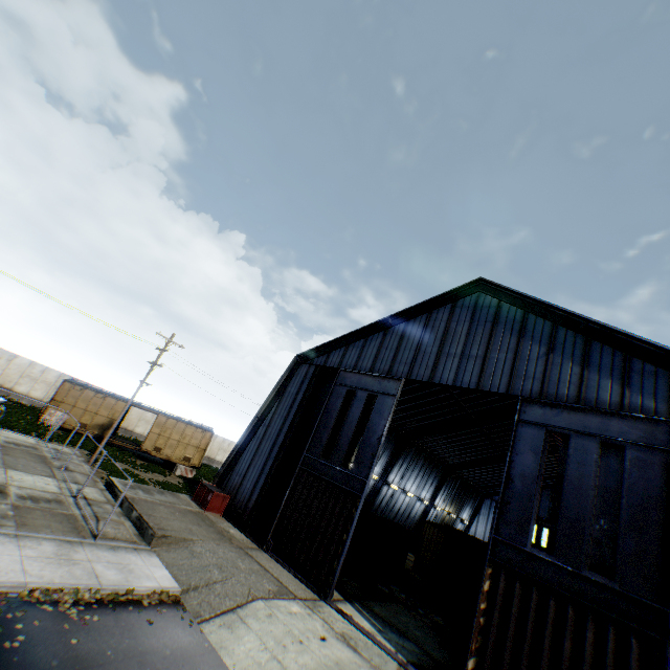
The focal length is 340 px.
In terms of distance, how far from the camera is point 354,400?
19125mm

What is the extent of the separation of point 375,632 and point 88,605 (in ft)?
33.9

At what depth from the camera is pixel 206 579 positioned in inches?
480

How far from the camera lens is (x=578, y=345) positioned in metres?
14.0

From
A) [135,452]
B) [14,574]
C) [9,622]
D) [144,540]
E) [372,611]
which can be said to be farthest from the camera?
[135,452]

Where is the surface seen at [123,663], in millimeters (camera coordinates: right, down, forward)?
(-4825, 7470, 7625)

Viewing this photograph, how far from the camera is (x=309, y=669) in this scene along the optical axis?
30.8 ft

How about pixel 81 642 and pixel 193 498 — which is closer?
pixel 81 642

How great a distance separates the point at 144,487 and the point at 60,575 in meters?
10.4

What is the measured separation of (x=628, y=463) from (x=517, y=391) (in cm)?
425

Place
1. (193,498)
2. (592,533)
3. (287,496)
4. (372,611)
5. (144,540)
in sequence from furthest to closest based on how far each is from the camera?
(193,498), (287,496), (372,611), (144,540), (592,533)

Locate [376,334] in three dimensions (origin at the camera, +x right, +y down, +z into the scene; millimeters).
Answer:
(2600, -33, 21062)

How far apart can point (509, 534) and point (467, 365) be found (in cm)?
717

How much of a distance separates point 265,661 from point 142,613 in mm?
3729

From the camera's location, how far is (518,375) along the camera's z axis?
48.5 ft

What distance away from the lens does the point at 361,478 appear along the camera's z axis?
16.3 meters

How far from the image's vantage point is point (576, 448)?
12.1 metres

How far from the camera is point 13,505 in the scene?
11.9 meters

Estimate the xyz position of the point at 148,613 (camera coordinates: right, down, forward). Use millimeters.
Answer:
(-5391, 8048, 9664)

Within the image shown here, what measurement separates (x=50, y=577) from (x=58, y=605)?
0.94m

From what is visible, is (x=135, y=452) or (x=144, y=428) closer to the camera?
(x=135, y=452)

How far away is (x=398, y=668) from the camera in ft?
37.0

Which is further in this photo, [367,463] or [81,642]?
[367,463]
